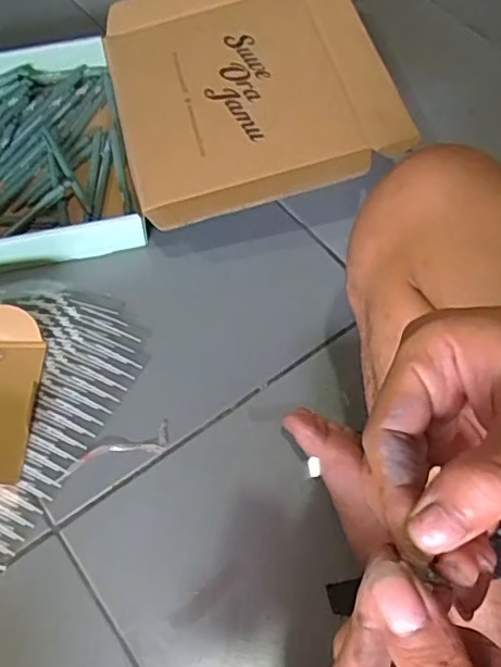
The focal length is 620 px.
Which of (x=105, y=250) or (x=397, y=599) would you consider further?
(x=105, y=250)

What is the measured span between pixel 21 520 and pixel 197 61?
1.825 feet

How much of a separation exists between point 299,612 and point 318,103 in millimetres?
534

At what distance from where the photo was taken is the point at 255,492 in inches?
22.09

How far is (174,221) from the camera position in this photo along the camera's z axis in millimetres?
640

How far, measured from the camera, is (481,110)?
839mm

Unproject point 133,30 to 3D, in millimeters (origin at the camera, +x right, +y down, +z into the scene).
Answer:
(-148, -377, 796)

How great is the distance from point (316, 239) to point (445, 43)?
0.334 meters

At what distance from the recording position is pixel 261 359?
0.644 meters

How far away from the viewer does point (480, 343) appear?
0.717ft

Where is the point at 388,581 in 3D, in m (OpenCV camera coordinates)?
(0.041, 0.075, 0.183)

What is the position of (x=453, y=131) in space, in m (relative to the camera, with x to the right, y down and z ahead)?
(0.269, -0.267, 0.861)

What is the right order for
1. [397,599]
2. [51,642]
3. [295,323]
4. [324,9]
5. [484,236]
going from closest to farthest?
[397,599], [484,236], [51,642], [295,323], [324,9]

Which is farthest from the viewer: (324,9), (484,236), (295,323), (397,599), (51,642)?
(324,9)

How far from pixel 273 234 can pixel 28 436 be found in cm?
34.7

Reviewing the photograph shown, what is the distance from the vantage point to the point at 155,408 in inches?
24.14

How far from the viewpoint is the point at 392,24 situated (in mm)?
859

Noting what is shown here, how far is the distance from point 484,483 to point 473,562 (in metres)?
0.030

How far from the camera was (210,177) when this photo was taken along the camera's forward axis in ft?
2.214

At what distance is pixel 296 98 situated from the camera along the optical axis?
2.358 feet

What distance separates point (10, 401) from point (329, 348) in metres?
0.327

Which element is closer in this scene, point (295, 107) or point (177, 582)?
point (177, 582)

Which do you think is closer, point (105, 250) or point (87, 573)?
point (87, 573)
